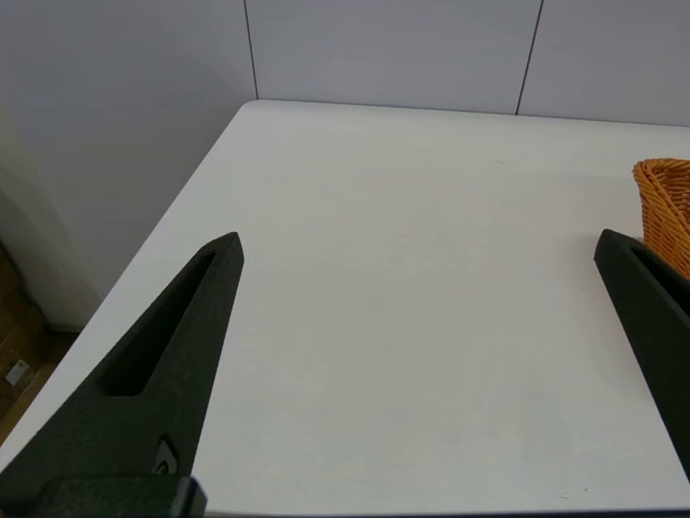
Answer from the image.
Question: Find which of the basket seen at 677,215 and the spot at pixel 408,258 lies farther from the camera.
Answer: Of the basket seen at 677,215 and the spot at pixel 408,258, the more remote from the camera is the spot at pixel 408,258.

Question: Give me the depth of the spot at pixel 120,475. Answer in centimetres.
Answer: In this image, the depth of the spot at pixel 120,475 is roughly 6.4 centimetres.

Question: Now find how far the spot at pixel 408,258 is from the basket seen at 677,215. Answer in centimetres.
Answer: The estimated distance from the spot at pixel 408,258 to the basket seen at 677,215 is 22.5 centimetres.

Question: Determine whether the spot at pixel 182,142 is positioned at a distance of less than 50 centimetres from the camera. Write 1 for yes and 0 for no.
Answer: 0

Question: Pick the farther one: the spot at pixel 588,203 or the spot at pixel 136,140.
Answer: As for the spot at pixel 588,203 and the spot at pixel 136,140, the farther away is the spot at pixel 136,140.

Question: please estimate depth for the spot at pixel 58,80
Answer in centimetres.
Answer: The spot at pixel 58,80 is at a depth of 77.3 centimetres.

